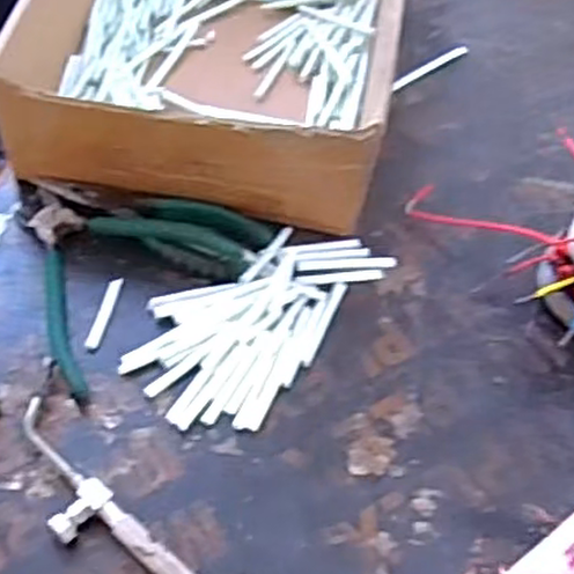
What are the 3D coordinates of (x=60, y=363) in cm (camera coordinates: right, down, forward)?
(-12.8, 4.3, 44.3)

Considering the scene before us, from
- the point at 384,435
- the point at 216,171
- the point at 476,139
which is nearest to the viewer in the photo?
the point at 384,435

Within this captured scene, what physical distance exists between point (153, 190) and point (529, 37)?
36.4 cm

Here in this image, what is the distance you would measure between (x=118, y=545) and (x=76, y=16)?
0.40 m

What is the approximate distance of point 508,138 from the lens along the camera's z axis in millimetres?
607

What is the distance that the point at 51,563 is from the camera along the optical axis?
38.1 cm

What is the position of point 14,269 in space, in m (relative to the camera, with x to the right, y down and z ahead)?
(-0.169, -0.011, 0.486)

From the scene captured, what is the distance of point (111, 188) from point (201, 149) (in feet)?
0.25

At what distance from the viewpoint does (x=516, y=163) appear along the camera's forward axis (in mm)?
592

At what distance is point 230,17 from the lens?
25.54 inches

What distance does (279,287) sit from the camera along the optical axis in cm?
47.8

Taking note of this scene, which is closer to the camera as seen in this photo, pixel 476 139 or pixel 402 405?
pixel 402 405

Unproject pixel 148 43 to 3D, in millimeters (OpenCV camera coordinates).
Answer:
(-108, -188, 614)

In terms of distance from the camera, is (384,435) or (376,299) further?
(376,299)

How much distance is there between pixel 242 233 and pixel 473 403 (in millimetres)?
172

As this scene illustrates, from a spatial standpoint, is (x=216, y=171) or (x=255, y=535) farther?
(x=216, y=171)

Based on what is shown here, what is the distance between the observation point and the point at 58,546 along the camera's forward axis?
1.263 feet

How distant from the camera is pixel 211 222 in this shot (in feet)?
1.65

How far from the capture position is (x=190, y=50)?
2.042 feet

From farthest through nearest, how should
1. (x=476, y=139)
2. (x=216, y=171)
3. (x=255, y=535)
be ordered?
(x=476, y=139)
(x=216, y=171)
(x=255, y=535)

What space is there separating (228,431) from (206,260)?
0.366 ft

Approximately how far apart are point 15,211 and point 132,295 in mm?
106

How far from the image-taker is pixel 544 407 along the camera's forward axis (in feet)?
1.52
